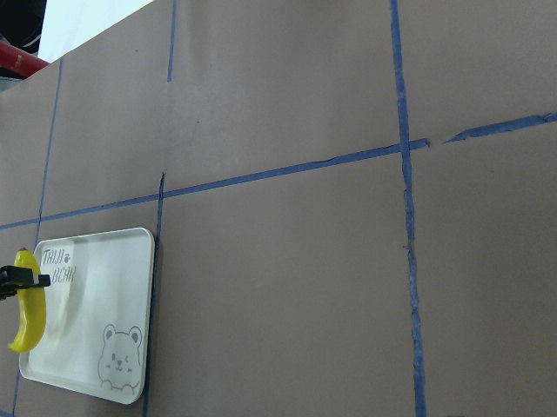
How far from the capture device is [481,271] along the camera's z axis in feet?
1.217

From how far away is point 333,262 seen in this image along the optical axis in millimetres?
458

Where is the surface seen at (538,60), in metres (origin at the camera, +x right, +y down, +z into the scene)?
(0.243, -0.138, 0.377)

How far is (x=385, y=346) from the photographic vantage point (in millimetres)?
407

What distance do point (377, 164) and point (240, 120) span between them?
227 millimetres

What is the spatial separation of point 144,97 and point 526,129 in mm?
613

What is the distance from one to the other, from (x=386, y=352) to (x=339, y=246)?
0.397 ft

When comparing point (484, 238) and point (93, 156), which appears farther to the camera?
point (93, 156)

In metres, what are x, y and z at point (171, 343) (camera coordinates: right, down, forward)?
(-0.155, 0.197, 0.579)

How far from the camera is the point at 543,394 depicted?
328 mm

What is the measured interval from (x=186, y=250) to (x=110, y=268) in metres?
0.185

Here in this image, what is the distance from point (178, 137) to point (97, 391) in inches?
17.04

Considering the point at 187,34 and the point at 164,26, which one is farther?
the point at 164,26

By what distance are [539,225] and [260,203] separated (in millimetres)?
312

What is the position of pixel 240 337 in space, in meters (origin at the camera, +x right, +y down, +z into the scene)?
(-0.050, 0.166, 0.512)

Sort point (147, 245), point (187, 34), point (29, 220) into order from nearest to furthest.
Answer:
point (147, 245) → point (187, 34) → point (29, 220)

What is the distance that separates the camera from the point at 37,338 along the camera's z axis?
65.6 cm

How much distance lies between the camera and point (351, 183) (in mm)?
464

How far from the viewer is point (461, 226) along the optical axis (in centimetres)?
38.8

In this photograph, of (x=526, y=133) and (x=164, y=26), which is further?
(x=164, y=26)

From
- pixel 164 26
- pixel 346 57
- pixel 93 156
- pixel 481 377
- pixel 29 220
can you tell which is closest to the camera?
pixel 481 377

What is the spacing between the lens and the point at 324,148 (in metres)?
0.494

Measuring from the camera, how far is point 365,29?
49.2 centimetres
